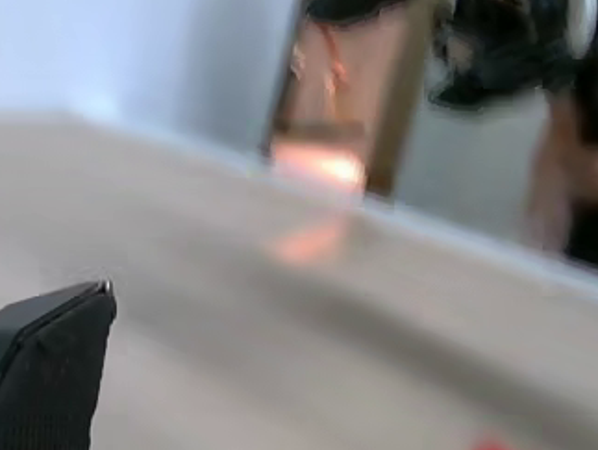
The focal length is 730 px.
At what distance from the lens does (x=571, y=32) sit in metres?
0.327

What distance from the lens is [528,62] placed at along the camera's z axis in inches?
13.23

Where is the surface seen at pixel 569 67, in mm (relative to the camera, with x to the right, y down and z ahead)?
(124, -72, 337)

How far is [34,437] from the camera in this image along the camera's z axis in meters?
0.073

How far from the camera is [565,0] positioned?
0.326m

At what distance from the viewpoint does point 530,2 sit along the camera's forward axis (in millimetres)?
333

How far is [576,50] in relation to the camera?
1.085 ft

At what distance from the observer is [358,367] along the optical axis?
40.7 cm

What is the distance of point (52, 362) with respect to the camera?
0.079 m

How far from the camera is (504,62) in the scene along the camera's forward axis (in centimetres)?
33.8
